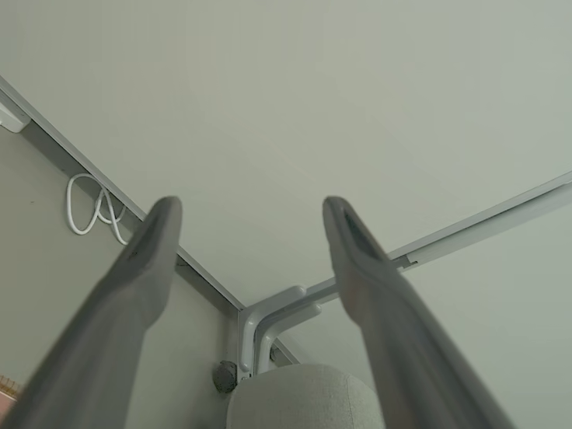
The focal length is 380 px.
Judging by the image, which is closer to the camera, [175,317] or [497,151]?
[497,151]

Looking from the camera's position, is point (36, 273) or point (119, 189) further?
point (119, 189)

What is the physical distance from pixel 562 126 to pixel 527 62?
159 mm

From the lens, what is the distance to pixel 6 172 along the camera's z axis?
642mm

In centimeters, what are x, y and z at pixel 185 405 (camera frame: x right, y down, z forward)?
(-20.3, 38.5, 78.6)

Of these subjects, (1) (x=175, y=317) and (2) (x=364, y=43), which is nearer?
(2) (x=364, y=43)

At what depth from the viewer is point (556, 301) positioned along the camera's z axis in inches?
39.56

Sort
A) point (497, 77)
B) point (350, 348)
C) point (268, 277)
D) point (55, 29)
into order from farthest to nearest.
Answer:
point (350, 348), point (268, 277), point (497, 77), point (55, 29)

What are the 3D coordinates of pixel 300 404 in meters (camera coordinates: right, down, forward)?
(0.024, 0.309, 0.646)

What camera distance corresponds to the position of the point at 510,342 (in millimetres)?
1109

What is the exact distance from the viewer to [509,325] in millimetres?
1063

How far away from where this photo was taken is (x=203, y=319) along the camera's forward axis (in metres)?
0.957

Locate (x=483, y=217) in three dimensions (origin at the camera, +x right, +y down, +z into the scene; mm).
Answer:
(425, 5, 840)

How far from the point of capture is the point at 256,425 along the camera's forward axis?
657 millimetres

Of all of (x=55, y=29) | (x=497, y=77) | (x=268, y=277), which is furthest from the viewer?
(x=268, y=277)

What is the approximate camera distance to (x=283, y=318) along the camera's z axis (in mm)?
1024

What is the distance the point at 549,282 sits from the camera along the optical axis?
0.963 meters

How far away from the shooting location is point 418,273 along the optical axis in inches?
36.93

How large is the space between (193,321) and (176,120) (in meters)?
0.490

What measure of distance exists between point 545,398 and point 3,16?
1.753 metres

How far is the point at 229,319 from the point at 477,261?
0.642m

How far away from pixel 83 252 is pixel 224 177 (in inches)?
12.11

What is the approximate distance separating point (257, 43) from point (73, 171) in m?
0.486
